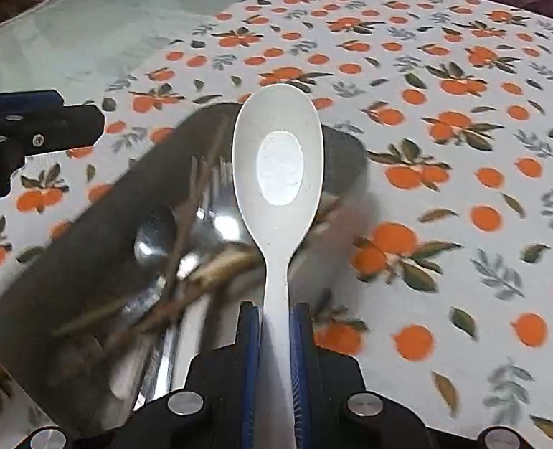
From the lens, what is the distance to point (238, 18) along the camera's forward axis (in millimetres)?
514

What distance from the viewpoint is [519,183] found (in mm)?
281

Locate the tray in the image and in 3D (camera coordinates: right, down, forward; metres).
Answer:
(62,278), at (-0.120, 0.031, 0.226)

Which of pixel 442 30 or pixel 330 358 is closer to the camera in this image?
pixel 330 358

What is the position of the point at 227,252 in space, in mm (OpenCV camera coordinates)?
(-27, 15, 239)

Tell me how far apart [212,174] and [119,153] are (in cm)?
13.1

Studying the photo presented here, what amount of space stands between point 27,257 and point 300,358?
26.1 centimetres

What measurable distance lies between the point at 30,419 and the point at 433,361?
220 millimetres

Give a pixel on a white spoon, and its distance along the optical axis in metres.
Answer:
(278, 170), 0.159 metres

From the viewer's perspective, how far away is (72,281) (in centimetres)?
23.3

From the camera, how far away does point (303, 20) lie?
49.2cm

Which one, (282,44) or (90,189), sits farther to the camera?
(282,44)

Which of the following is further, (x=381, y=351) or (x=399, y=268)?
(x=399, y=268)

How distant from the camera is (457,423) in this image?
18.4 cm

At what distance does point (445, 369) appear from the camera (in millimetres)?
204

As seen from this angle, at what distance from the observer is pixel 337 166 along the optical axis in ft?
0.852

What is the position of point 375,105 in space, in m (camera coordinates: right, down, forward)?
(0.083, -0.099, 0.353)

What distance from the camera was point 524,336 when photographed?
0.208 m
